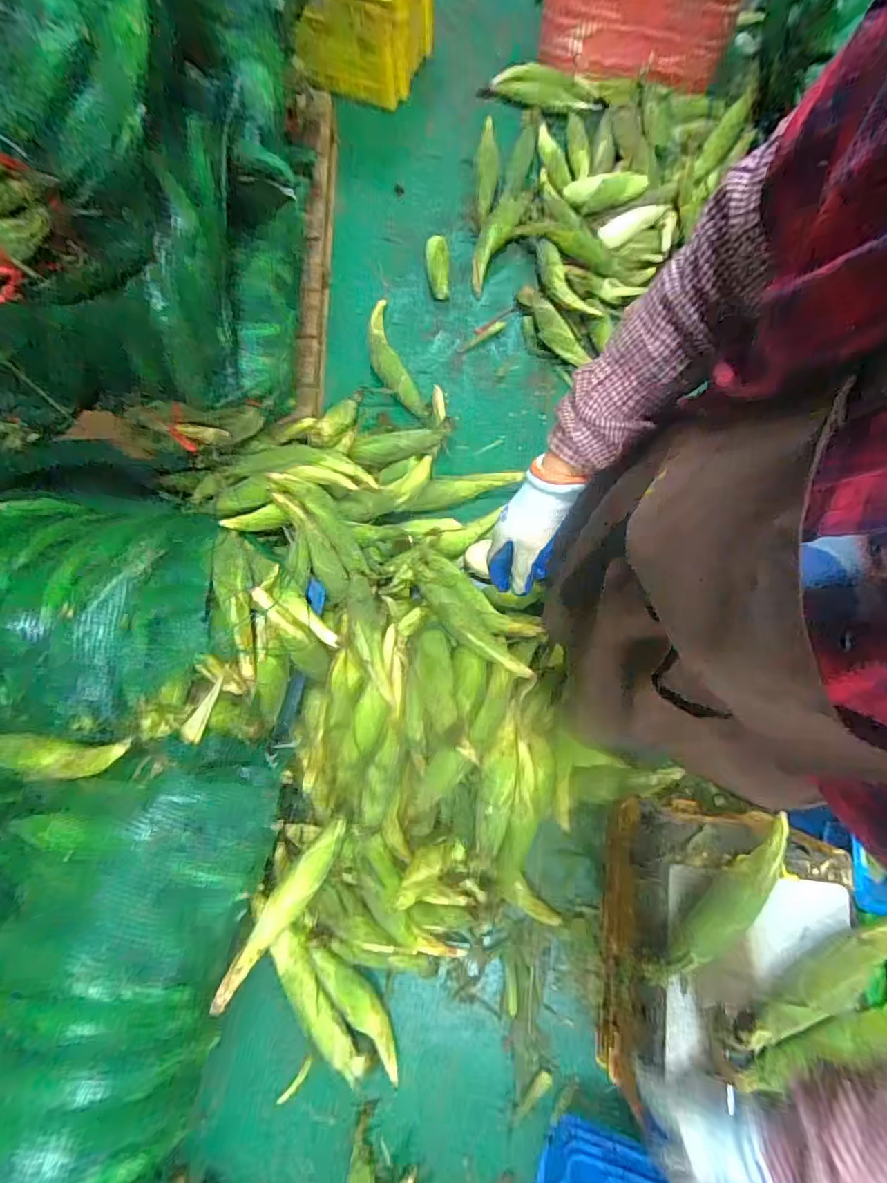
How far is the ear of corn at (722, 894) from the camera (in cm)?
90.9
